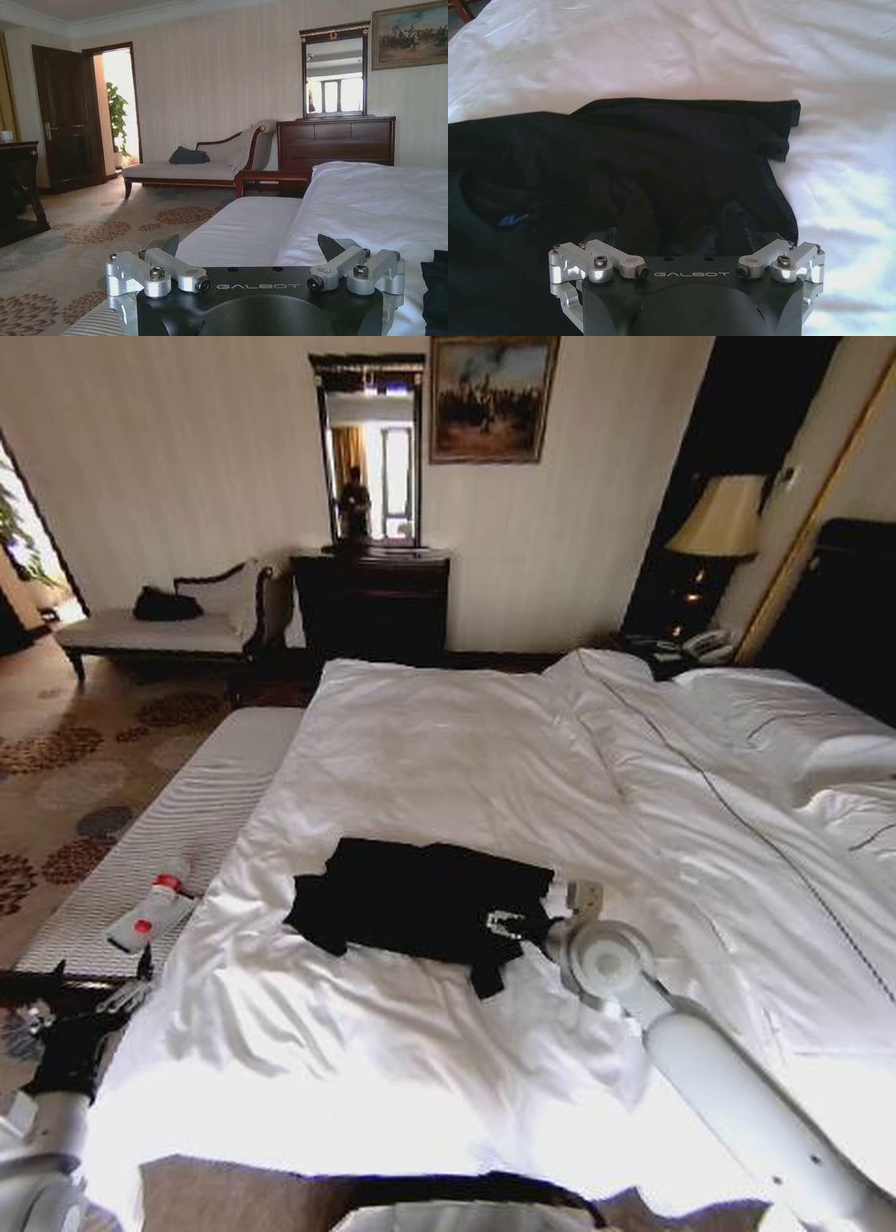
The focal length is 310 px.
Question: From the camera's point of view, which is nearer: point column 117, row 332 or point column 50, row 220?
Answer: Point column 117, row 332

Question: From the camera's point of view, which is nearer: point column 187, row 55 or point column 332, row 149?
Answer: Point column 332, row 149

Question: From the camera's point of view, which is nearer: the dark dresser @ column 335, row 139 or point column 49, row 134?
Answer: The dark dresser @ column 335, row 139

